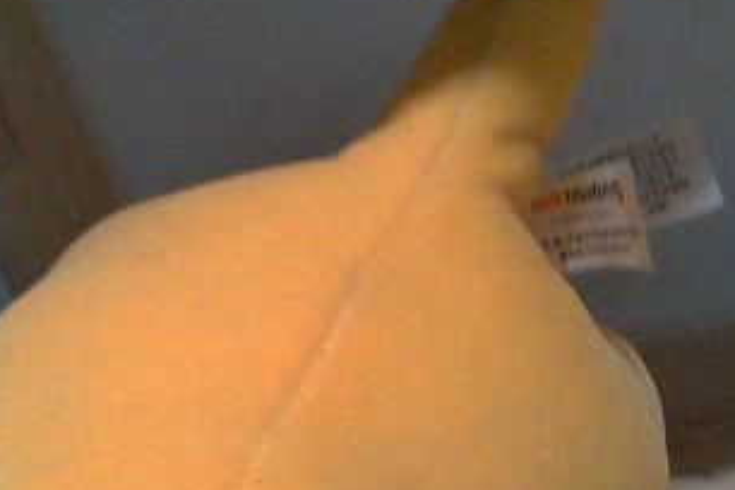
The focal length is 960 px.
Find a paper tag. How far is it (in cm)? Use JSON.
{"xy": [584, 214], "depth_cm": 19.3}
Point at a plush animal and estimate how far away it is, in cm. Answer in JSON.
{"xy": [303, 474], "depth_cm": 11.3}
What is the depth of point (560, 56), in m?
0.187
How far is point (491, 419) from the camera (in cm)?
14.3
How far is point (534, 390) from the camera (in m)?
0.153
